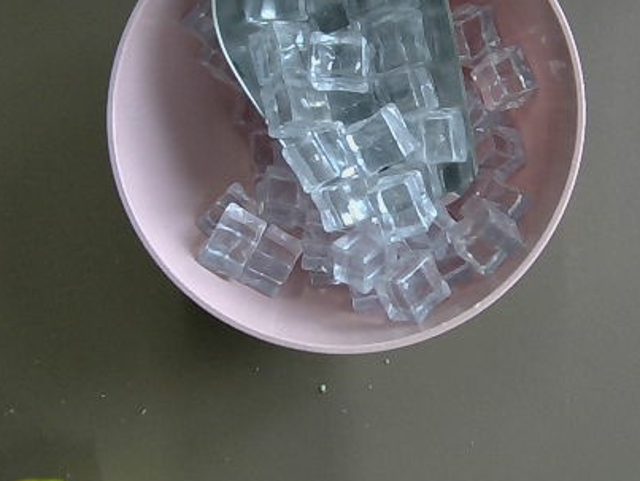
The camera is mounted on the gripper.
Prompt: how much behind the spot at pixel (258, 283) is the spot at pixel (45, 51)
Round it. Spell it out.
Response: eight centimetres

